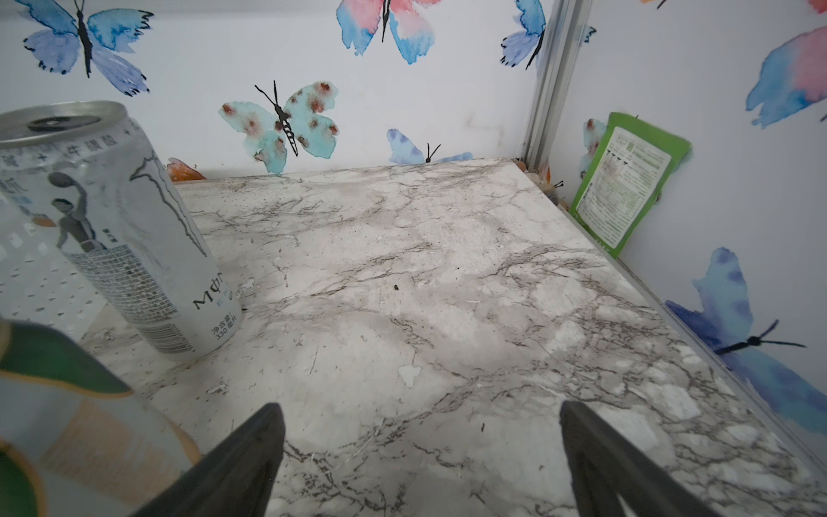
<question>What's the image-vertical offset of the tall silver can from the gripper's line in the wrist camera?</question>
<answer>About 6.0 centimeters up.</answer>
<question>Would the hand remain short of the tall silver can following a 10 centimeters forward move along its axis? Reply YES or NO.</question>
<answer>NO</answer>
<question>How far is the tall silver can laterally from where the fingertips are?</question>
<answer>Just about 14.5 centimeters left.</answer>
